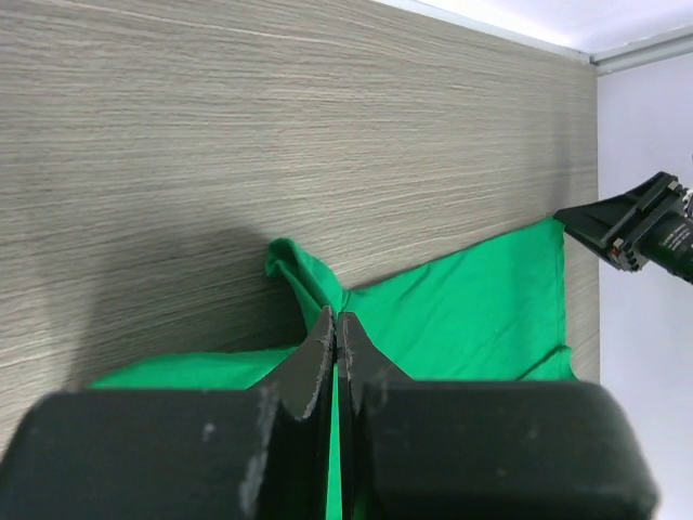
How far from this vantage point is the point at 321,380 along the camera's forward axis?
0.083 meters

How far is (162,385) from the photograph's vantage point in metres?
0.230

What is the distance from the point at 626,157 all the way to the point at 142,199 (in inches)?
26.92

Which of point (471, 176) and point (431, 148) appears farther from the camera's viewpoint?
point (471, 176)

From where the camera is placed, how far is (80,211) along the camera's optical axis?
0.714 feet

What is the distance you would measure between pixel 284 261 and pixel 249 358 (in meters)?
0.065

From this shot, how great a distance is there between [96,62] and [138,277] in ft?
0.377

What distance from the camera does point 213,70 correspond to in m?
0.258

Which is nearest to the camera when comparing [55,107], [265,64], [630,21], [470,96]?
[55,107]

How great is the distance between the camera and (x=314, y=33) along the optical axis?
30.3 cm

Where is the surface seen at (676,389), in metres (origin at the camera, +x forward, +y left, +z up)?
(0.643, -0.503, -0.194)

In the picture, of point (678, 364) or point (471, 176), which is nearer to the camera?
point (471, 176)

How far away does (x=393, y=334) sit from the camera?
1.200ft

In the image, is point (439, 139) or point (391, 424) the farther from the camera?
point (439, 139)

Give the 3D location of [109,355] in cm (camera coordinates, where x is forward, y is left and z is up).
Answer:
(22.9, 12.9, -5.1)

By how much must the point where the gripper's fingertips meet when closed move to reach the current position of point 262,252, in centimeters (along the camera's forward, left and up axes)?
(13.6, 5.3, 2.5)

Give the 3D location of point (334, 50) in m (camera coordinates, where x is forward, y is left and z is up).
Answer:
(0.314, 0.010, 0.158)

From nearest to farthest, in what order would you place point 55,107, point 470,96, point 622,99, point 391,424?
point 391,424 < point 55,107 < point 470,96 < point 622,99

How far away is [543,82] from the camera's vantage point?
51.5 centimetres

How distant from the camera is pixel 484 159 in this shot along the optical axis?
0.443 metres

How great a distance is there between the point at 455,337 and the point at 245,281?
9.23 inches

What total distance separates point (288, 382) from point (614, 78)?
752 millimetres

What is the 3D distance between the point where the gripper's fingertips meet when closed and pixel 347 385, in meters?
0.068

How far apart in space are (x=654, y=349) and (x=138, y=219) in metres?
0.739

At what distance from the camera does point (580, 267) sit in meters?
0.610

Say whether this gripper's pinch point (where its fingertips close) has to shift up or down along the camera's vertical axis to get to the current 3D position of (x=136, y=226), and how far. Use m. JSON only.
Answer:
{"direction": "up", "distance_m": 0.038}

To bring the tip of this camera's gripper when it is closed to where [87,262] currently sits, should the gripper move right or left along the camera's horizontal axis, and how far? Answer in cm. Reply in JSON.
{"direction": "left", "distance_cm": 13.3}
